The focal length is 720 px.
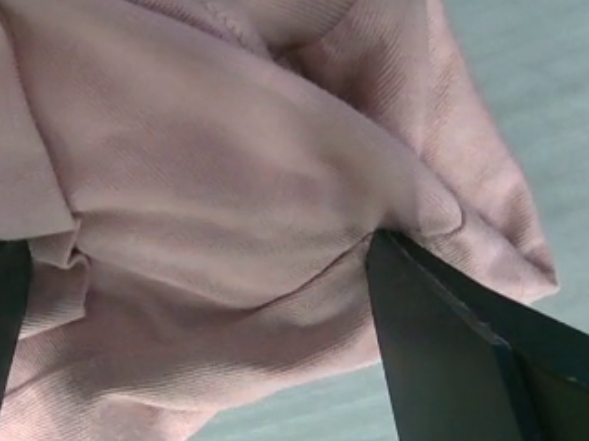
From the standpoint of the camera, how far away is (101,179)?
12.5cm

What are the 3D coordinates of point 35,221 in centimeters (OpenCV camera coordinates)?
(-4.7, 0.0, 12.5)

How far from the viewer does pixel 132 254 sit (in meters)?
0.136

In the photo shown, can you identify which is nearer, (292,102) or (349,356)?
(292,102)

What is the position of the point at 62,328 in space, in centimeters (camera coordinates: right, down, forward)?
(-4.9, 2.3, 14.8)

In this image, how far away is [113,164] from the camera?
12.5 centimetres

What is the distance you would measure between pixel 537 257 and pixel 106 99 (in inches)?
3.71

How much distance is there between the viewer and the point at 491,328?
0.315ft

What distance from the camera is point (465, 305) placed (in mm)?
105

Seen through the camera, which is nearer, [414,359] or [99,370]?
[414,359]

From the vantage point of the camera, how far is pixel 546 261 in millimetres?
157

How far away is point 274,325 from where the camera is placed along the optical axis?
0.147m

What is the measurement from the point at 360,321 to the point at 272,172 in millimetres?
39

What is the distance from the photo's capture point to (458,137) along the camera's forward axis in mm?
140

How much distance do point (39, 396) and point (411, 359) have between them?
78mm

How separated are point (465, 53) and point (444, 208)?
29 mm

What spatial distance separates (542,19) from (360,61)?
35 mm

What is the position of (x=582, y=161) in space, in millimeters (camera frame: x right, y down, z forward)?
(57, -12, 151)

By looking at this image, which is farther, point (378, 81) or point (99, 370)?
point (99, 370)

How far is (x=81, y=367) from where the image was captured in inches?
5.84

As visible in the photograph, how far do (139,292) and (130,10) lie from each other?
0.201 feet
